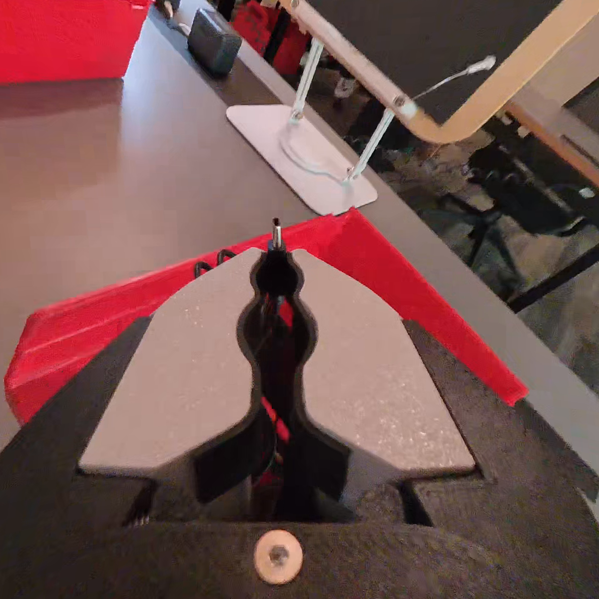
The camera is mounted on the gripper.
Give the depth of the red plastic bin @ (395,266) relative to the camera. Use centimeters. Roughly 36.8cm
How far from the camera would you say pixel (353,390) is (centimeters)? Roughly 7.9cm
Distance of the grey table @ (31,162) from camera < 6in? No
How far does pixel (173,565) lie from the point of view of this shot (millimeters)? Roughly 50mm
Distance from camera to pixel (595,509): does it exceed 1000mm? No
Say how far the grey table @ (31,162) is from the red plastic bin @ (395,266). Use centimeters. Roughly 34.6cm
